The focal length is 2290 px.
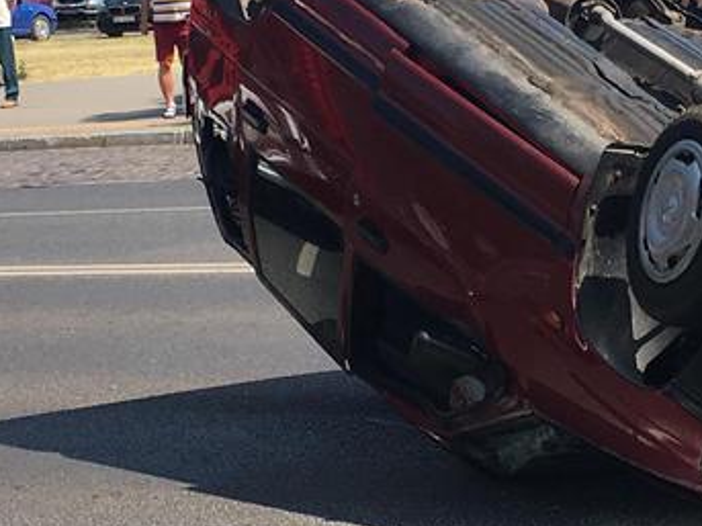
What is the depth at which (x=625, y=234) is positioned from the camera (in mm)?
5577

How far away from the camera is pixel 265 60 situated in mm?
7099

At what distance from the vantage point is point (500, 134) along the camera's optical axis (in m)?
6.03

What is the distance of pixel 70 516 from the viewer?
6.88 m

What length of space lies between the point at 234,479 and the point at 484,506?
93 centimetres

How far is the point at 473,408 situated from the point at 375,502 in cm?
60

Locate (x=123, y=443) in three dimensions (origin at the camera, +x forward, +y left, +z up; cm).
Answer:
(785, 77, -61)

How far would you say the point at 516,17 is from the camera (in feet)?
21.8

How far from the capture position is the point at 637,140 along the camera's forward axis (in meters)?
5.96

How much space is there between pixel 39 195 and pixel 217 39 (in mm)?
9613

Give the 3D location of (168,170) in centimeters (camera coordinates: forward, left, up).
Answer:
(1823, 143, 73)

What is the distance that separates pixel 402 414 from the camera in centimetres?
675

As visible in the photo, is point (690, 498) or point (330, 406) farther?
point (330, 406)

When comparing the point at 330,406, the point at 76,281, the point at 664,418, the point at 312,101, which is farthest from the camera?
the point at 76,281

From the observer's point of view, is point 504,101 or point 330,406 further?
point 330,406

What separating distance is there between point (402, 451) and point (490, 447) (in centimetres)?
101

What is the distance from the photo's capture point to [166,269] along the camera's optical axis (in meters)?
12.0

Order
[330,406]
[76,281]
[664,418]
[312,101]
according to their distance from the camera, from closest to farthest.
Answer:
[664,418]
[312,101]
[330,406]
[76,281]

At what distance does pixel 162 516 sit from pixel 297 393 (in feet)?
5.72

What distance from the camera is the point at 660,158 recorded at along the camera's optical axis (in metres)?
5.48

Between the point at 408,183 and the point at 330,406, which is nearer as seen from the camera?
the point at 408,183

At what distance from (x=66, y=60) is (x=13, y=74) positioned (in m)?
12.1

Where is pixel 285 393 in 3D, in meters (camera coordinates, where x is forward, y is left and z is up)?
(8.49, 0.24, -0.48)
